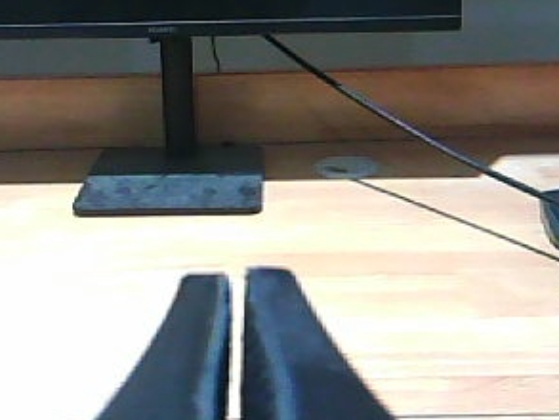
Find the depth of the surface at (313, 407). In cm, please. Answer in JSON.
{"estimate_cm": 8.5}
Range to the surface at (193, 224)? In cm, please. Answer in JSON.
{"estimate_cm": 83.2}
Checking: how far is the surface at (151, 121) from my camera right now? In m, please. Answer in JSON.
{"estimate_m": 1.009}
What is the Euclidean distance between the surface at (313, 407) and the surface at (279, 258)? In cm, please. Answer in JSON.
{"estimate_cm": 68.5}
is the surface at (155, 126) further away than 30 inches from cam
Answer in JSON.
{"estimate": true}
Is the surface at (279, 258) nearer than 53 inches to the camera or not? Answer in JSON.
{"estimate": true}
